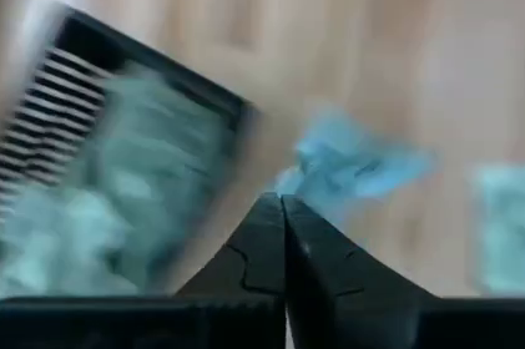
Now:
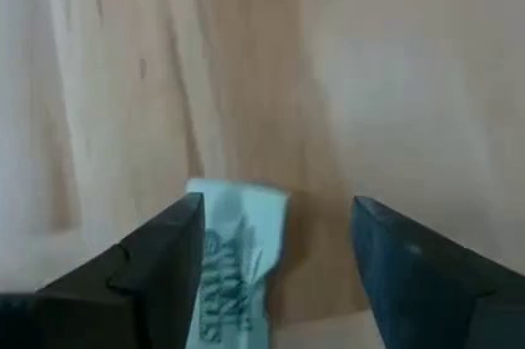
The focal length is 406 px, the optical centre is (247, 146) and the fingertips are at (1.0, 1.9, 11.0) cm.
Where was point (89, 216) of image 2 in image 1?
[265, 47]
